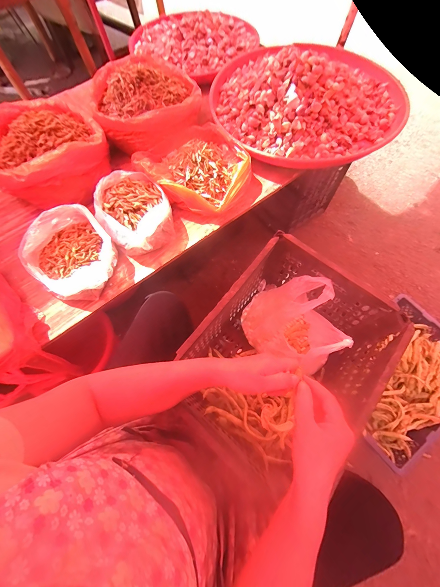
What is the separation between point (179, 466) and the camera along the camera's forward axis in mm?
370

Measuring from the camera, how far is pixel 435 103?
5.183 feet

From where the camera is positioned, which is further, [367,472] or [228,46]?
[228,46]

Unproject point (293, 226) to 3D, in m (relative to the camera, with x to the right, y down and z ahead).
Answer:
(0.351, -0.322, 1.102)

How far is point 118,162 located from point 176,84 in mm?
299

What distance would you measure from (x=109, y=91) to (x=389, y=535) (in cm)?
124.0

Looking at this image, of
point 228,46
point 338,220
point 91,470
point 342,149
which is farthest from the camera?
point 338,220

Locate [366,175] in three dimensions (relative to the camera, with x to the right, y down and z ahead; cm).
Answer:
(83.2, -67.0, 131.5)

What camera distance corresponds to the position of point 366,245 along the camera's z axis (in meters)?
1.123

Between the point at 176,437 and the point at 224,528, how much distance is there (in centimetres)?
16.3

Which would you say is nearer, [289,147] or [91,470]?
[91,470]

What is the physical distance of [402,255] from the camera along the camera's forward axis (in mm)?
1088

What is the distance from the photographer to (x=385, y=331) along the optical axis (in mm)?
470

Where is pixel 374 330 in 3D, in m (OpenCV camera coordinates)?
(0.336, 0.080, 0.503)

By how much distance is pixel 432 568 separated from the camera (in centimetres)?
67.3

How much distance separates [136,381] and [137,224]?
15.31 inches

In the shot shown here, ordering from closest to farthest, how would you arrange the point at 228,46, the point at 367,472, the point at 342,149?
the point at 342,149 < the point at 367,472 < the point at 228,46

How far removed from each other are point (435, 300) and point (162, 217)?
1.174 metres

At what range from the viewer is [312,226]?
3.794 feet

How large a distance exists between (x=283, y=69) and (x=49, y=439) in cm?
99.8

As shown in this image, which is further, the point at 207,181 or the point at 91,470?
the point at 207,181

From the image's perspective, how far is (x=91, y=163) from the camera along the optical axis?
0.626 metres

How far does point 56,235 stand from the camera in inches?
22.86
